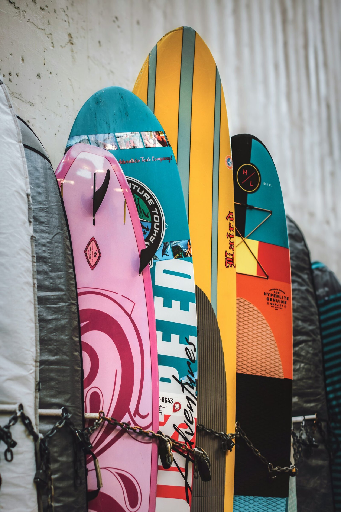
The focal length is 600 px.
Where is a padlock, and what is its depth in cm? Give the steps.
Location: (163, 452)
Edge pixels: (159, 430), (166, 469)
Span in pixels = √((166 - 159)² + (469 - 430)²) = 40 px
Actual span ≈ 13.0 cm
Depth = focal length · actual span / span in pixels = 600 · 13.0 / 40 = 195.0 cm
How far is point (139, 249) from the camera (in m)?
2.15
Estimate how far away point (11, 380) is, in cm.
171.0
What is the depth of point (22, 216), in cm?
184.0
